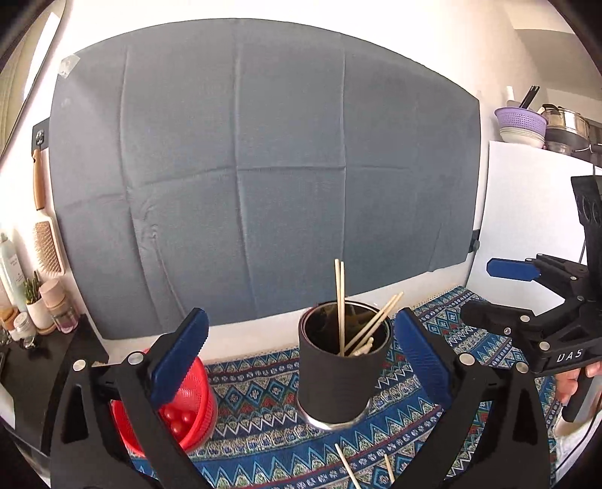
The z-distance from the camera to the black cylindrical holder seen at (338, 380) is twenty-one centimetres.
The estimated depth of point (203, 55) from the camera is twenty-seven centimetres.
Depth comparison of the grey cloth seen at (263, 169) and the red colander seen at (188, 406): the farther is the grey cloth.
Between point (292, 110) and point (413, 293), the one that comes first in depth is point (292, 110).
